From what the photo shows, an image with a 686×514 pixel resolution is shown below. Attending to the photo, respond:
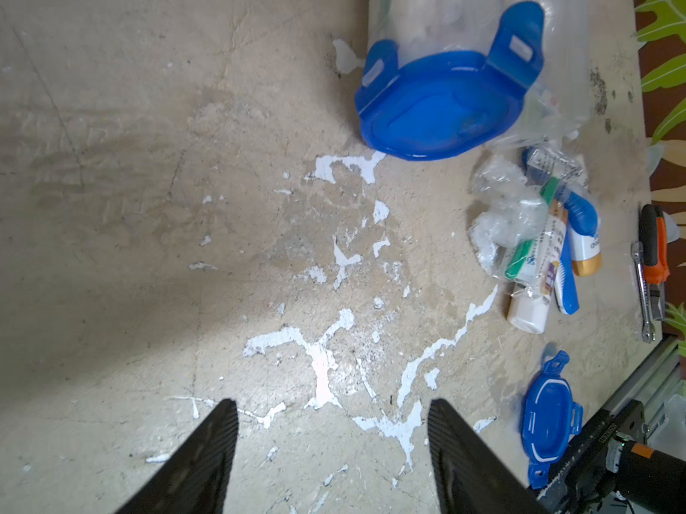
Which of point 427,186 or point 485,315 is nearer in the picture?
point 427,186

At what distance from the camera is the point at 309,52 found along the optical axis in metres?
0.18

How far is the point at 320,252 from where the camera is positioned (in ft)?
0.59

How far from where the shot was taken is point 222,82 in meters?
0.15

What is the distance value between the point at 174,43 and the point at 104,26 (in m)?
0.03

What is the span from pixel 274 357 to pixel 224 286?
0.05m

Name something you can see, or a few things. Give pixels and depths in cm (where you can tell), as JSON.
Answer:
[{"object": "crumpled thin clear bag", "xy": [502, 213]}, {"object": "blue toothbrush", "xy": [567, 281], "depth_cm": 31.9}, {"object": "gold cap", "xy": [587, 265], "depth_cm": 31.4}]

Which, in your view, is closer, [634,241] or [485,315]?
[485,315]

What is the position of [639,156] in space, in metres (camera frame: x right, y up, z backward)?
(0.451, 0.144, -0.447)

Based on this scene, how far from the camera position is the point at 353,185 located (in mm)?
193

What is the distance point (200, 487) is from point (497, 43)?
176 mm

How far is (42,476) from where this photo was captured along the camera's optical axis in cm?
11.8

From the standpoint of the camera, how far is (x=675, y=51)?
0.47m

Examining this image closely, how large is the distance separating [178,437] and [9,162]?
0.14m

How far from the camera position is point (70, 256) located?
122 millimetres

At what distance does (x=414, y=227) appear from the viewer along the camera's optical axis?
0.725 ft

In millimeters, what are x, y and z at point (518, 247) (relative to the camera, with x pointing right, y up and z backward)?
(151, 8, -253)
